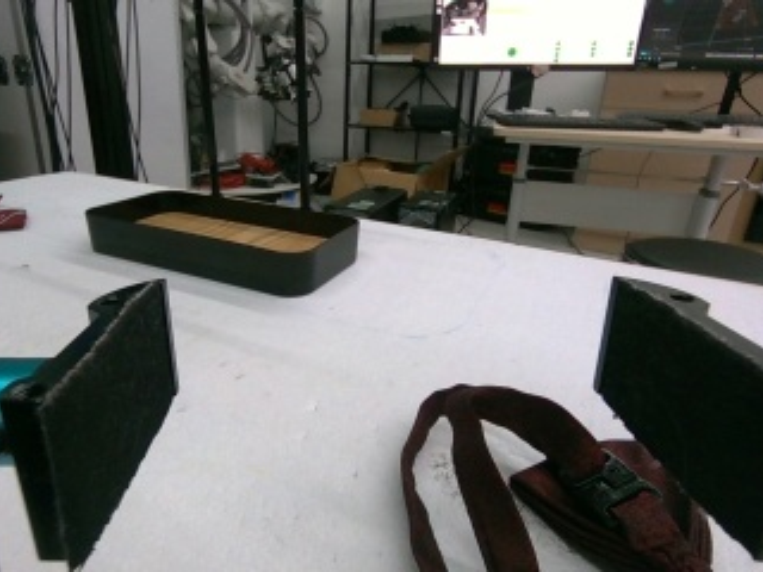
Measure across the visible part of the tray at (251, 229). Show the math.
Real size ≈ 19.9 cm
Opposite edges: (90, 222), (354, 261)
Size in pixels = sqrt((354 - 90)^2 + (261 - 222)^2) = 267 px
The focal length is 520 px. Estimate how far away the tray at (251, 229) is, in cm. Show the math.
Depth = focal length * real size / size in pixels = 520 * 19.9 / 267 = 38.8 cm
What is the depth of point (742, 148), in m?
1.235
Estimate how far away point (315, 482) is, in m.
0.181
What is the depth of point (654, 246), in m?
1.183
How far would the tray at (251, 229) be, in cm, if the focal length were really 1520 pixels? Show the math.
Depth = focal length * real size / size in pixels = 1520 * 19.9 / 267 = 113.3 cm
